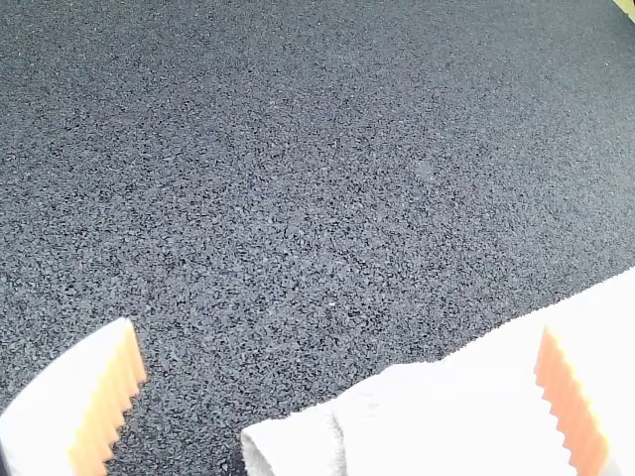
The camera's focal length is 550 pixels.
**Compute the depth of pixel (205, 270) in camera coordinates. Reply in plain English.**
Looks like 21.9 cm.

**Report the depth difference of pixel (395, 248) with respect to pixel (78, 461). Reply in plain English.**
Pixel (395, 248) sits 18.7 cm further back.

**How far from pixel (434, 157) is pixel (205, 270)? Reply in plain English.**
It comes to 14.9 cm.

